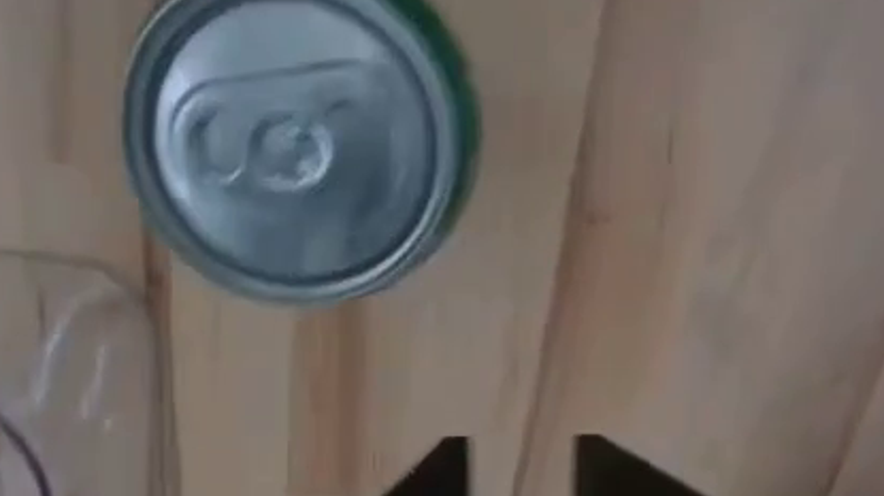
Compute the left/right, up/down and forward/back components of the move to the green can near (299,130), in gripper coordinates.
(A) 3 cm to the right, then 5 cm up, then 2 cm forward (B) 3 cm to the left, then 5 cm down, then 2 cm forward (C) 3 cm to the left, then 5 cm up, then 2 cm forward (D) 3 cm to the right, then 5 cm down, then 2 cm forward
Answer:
C
